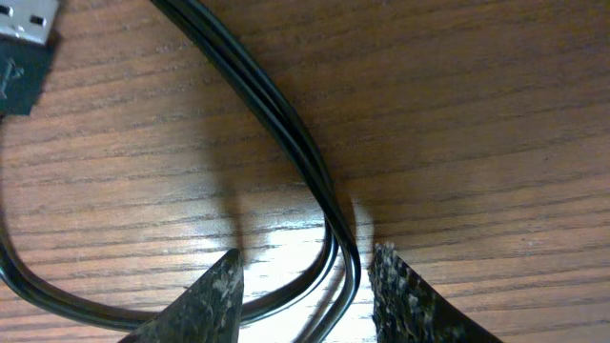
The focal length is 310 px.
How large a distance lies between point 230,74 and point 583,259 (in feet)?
0.40

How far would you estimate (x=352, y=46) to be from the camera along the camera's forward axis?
0.258ft

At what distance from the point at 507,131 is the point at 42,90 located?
0.425ft

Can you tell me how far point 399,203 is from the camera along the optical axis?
0.09 m

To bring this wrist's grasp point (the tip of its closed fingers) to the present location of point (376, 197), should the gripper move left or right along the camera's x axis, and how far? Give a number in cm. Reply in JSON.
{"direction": "right", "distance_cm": 2.3}

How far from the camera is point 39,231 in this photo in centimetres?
10.1

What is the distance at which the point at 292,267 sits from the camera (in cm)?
10.2

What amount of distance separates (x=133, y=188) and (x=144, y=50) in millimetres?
41

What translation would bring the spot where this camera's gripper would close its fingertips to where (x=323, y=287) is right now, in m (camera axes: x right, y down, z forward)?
(0.007, 0.005, 0.010)

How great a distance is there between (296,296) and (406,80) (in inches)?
3.00

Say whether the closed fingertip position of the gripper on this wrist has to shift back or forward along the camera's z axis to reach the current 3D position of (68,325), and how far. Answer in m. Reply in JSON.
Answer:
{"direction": "forward", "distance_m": 0.020}

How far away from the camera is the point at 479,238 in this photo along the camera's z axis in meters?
0.10

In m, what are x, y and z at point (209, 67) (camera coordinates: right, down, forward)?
(-0.025, -0.027, 0.082)

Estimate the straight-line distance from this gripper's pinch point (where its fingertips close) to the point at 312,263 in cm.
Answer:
0.9

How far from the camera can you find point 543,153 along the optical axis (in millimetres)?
87

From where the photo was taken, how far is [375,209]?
9.4 cm

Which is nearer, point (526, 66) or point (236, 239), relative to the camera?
point (526, 66)

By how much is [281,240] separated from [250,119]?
40 mm

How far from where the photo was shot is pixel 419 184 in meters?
0.09

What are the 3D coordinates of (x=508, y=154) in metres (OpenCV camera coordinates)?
(0.059, -0.004, 0.087)

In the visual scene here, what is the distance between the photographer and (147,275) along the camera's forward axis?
106 millimetres

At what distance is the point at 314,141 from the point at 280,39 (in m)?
0.03

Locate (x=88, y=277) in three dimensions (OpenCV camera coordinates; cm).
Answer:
(-7.5, 3.8, 10.7)
